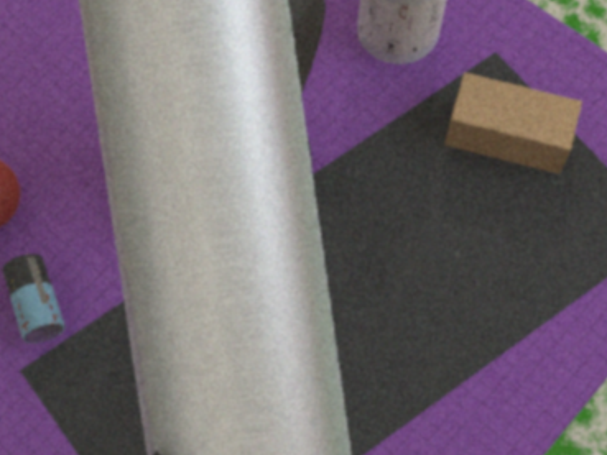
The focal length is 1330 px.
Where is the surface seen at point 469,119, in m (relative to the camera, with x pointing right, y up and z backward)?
(0.128, 0.084, -1.053)

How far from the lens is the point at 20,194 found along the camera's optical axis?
40.73 inches

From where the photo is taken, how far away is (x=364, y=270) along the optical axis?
3.420 feet

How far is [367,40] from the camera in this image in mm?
1113

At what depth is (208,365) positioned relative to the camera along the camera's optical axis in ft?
1.686

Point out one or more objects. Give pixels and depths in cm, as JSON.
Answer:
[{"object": "battery", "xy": [33, 298], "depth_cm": 99.0}, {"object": "box", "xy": [514, 124], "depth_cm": 105.2}]

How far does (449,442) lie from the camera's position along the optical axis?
3.238 ft

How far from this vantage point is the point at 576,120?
3.460 feet

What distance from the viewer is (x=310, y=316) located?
0.529m

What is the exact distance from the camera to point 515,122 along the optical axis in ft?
3.454
